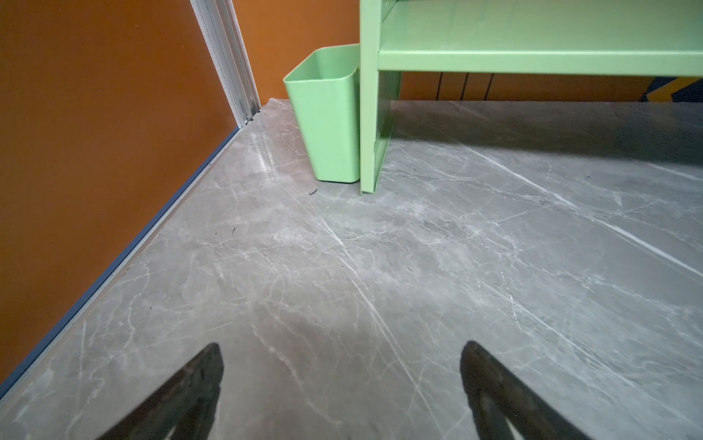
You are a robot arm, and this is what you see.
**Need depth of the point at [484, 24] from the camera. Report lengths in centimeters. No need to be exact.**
18

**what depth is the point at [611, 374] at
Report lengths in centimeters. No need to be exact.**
14

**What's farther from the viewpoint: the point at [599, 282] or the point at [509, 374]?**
point at [599, 282]

